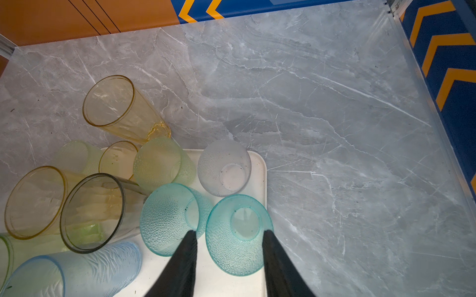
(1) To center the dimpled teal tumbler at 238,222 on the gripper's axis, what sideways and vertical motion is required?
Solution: right by 9 mm and down by 82 mm
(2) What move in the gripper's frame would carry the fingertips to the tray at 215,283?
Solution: left by 26 mm, down by 230 mm and forward by 89 mm
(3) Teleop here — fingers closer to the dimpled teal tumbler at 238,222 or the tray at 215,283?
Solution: dimpled teal tumbler
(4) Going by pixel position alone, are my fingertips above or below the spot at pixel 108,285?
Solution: above
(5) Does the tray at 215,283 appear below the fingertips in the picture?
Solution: yes
